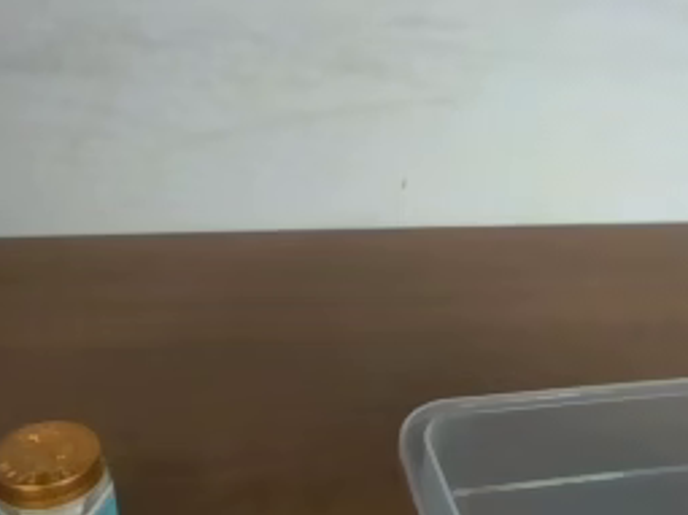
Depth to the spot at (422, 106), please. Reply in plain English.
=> Relative to the camera, the spot at (422, 106) sits at a depth of 612 mm.
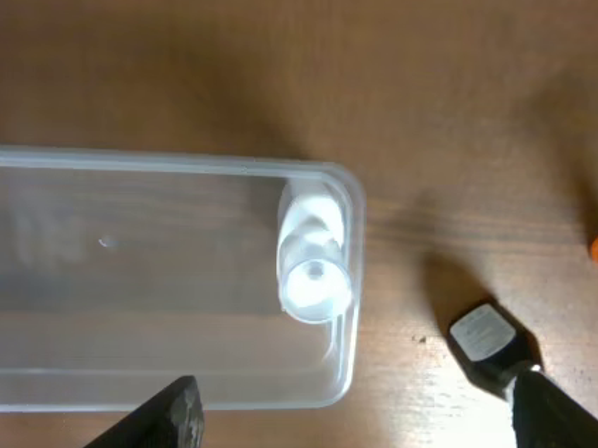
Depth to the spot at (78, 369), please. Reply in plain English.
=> Relative to the camera, the spot at (78, 369) sits at a depth of 356 mm.
